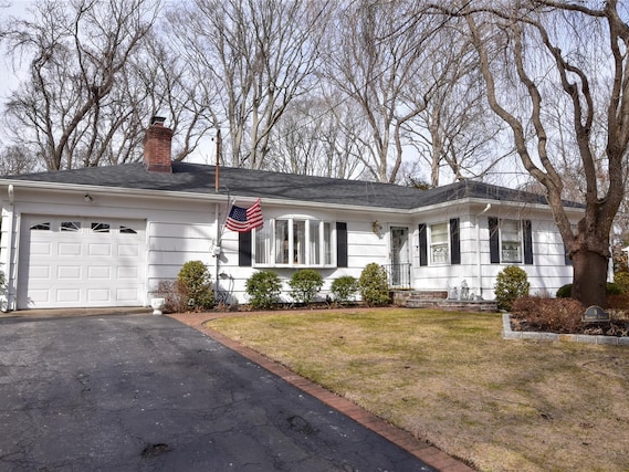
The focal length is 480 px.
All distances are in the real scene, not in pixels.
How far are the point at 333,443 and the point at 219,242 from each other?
8.68 meters

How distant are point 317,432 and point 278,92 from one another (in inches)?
844

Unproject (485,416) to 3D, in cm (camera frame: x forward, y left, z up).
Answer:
(388, -138, -145)

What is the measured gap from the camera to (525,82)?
8.39 m

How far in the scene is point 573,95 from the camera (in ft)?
28.3

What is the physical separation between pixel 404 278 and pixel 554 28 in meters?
8.18

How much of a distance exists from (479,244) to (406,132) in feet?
44.7

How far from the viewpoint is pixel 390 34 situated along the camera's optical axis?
20.1ft

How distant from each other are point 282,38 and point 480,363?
19812 mm

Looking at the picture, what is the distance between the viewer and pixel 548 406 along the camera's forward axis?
415cm

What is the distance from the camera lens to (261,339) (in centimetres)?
689

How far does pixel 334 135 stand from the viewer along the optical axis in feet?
96.3

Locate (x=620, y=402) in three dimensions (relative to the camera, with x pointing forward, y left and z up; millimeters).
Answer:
(4245, -2697, -1470)

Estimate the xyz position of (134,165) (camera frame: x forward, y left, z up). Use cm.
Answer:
(1330, 498, 195)

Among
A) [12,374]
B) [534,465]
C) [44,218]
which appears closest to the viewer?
[534,465]

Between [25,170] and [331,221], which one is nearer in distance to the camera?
[331,221]

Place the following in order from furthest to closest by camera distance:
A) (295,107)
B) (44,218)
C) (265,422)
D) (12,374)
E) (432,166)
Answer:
1. (295,107)
2. (432,166)
3. (44,218)
4. (12,374)
5. (265,422)

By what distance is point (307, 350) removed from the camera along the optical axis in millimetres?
6184

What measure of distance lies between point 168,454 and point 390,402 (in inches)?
75.9

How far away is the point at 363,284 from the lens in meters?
12.8

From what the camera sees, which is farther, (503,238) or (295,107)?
(295,107)

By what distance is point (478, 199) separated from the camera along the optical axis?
12.0 meters

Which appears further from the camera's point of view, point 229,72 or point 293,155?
point 293,155
